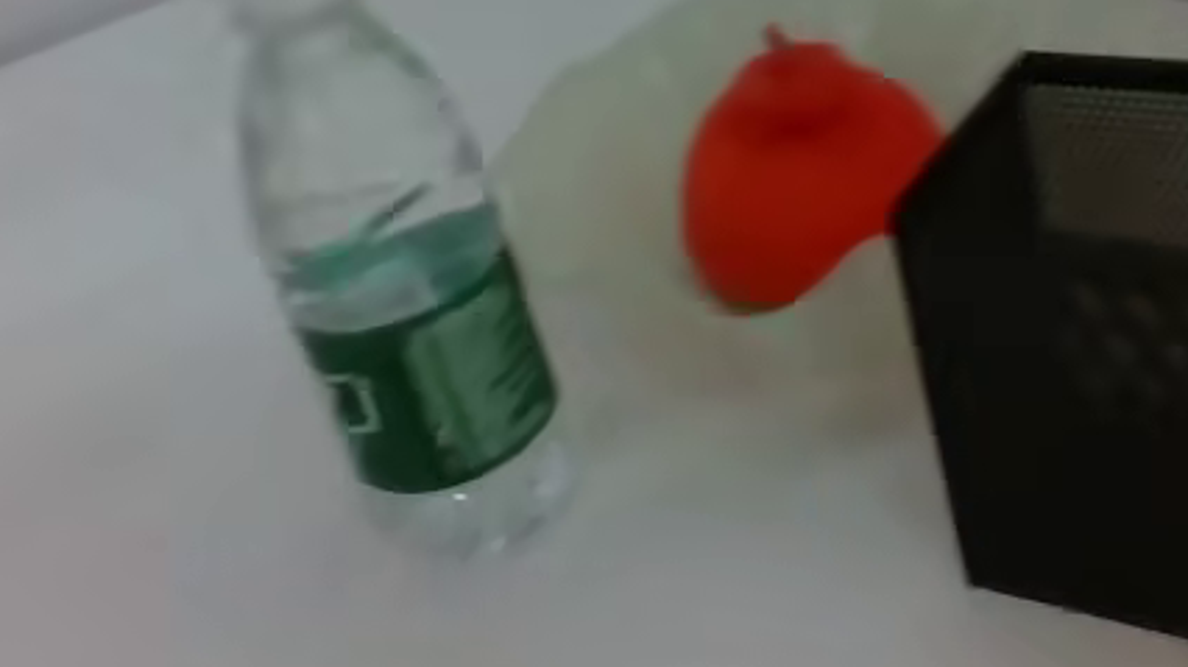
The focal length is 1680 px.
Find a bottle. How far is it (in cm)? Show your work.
Pixel: (361, 163)
Opposite edges: (271, 274), (488, 201)
Size in the image = √((488 - 271)² + (274 - 201)²) = 229 px
Real size ≈ 5.7 cm
Depth = focal length × real size / size in the image = 1680 × 5.7 / 229 = 41.8 cm
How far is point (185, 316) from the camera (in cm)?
61.7
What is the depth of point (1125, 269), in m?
0.332
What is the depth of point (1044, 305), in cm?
34.8
